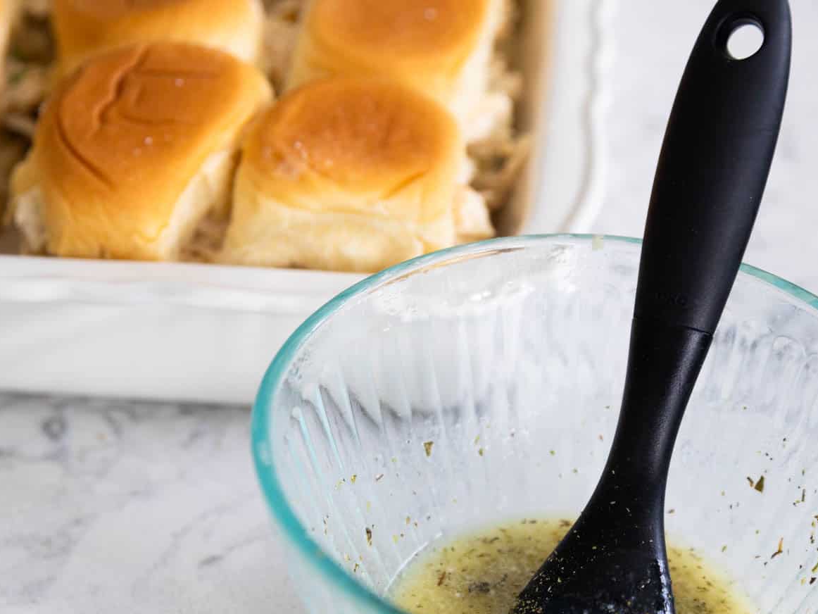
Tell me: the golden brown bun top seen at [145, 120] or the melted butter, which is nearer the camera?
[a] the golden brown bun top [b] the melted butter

b

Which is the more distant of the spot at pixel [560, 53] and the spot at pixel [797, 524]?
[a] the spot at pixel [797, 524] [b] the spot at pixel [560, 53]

b

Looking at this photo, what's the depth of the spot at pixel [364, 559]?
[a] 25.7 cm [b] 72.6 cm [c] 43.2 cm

c

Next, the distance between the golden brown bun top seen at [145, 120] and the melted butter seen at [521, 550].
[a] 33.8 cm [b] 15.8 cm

b

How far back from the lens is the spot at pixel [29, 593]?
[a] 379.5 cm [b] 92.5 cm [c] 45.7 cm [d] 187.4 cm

c

